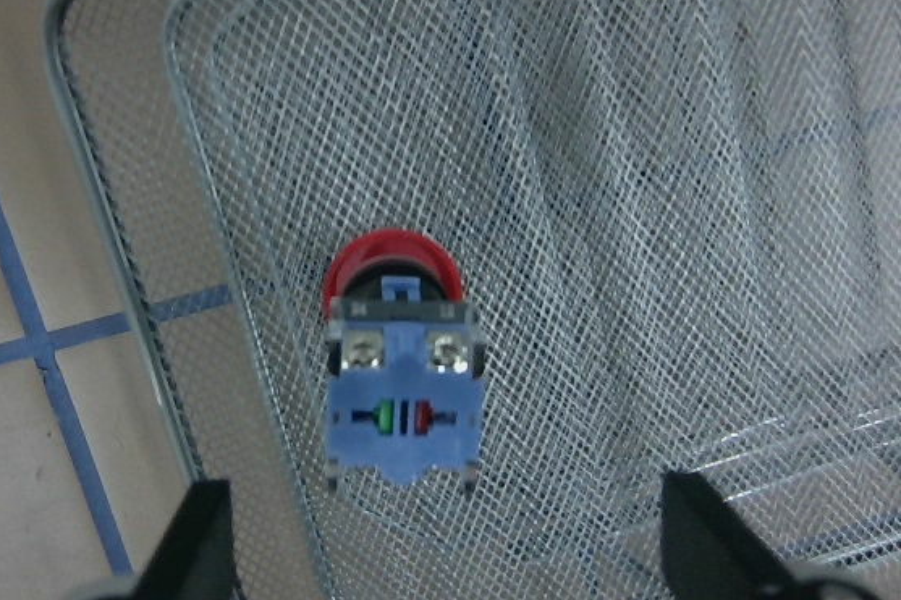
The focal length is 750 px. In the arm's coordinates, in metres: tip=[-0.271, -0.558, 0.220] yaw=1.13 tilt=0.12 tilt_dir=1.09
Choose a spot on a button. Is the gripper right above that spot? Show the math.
Button: at (400, 380)
Spot straight below the gripper: (404, 404)
Offset right in the image ≈ -0.001 m
Offset up in the image ≈ 0.007 m
Image right, in the arm's axes = (cos(yaw), sin(yaw)) = (cos(1.13), sin(1.13)) = (0.427, 0.904)
Image up, in the arm's axes = (-sin(yaw), cos(yaw)) = (-0.904, 0.427)
Move = offset right * image right + offset up * image up = -0.001 * (0.427, 0.904) + 0.007 * (-0.904, 0.427) = (-0.007, 0.002) m
Goal = tip + move = (-0.271, -0.558) + (-0.007, 0.002) = (-0.278, -0.556) m
Distance to move = sqrt((-0.007)^2 + 0.002^2) = 0.007 m
Lined up (within 0.02 m)? 0.007 < 0.02, so yes
